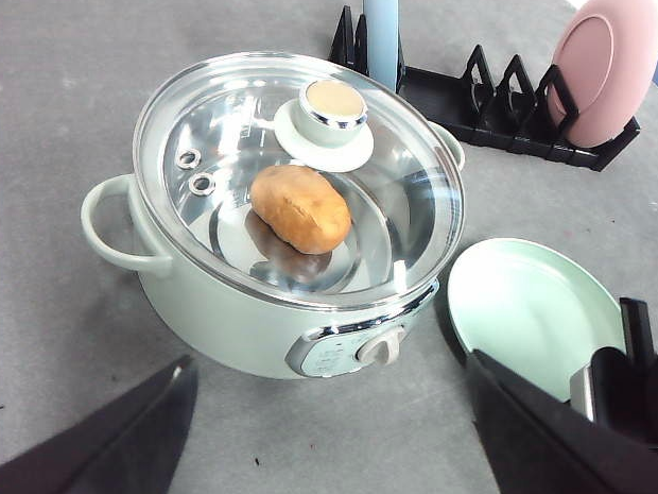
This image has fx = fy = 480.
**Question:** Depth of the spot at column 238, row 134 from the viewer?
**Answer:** 42.3 cm

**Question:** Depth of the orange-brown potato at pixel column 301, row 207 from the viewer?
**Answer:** 38.1 cm

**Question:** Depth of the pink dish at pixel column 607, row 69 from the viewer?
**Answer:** 56.5 cm

